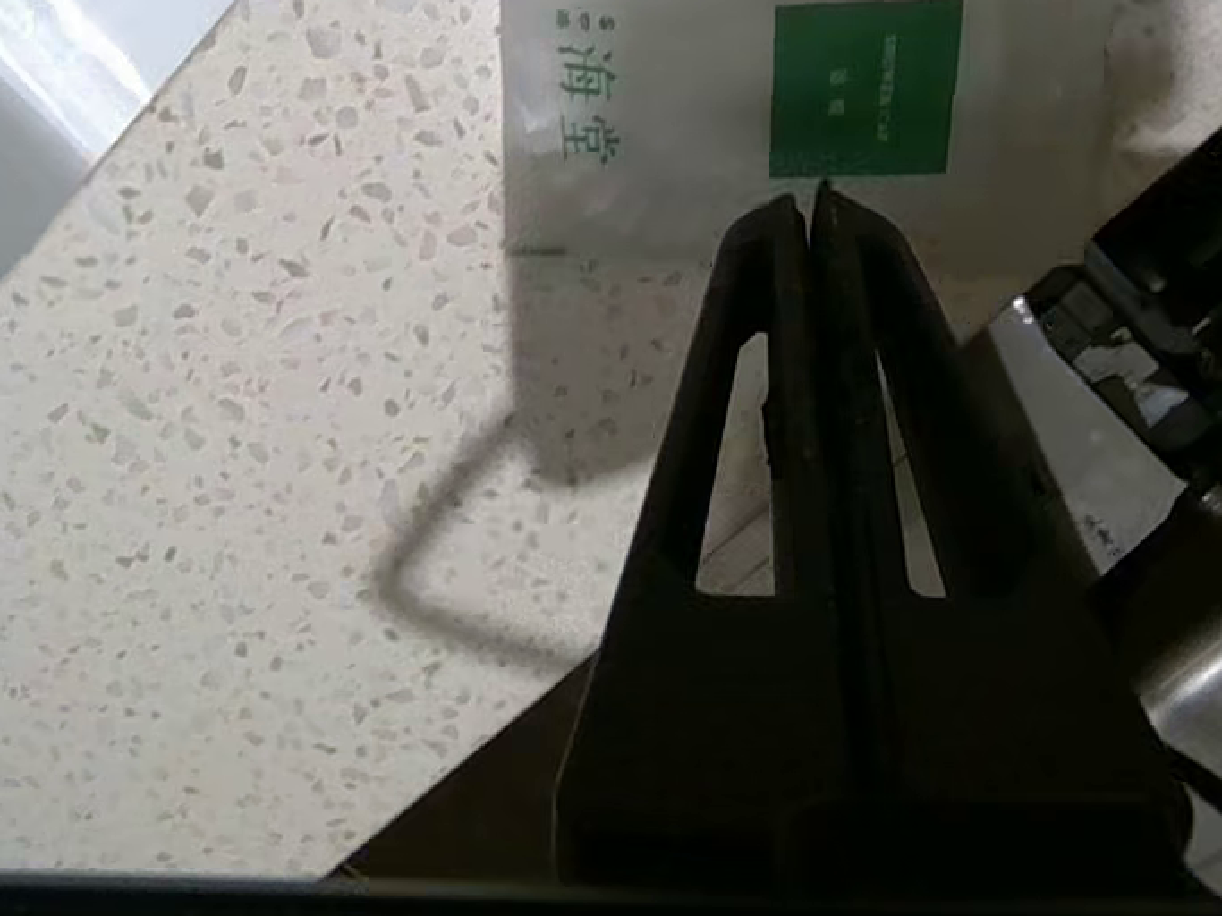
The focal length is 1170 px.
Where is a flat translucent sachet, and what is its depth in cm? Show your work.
Pixel: (802, 49)
Endpoints: (503, 59), (1102, 61)
Span in pixels = sqrt((1102 - 503)^2 + (61 - 59)^2) = 599 px
Physical span: about 9.3 cm
Distance from the camera = focal length * physical span / span in pixels = 1170 * 9.3 / 599 = 18.2 cm
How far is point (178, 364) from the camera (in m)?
0.215
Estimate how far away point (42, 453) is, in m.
0.223
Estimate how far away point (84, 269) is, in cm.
21.0
